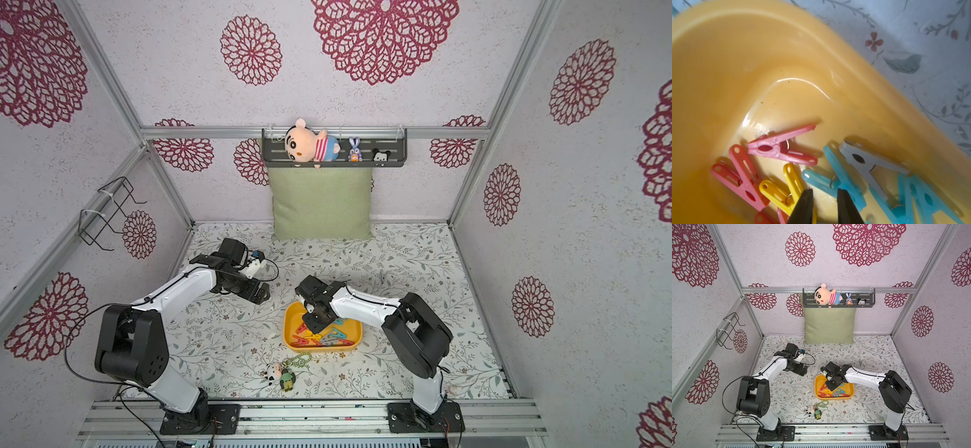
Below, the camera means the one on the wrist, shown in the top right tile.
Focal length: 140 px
The distance separating the yellow clothespin @ 796,186 from the fingertips is three centimetres.
Measured at the fingertips, my distance to the teal clothespin @ 842,180 is two centimetres.
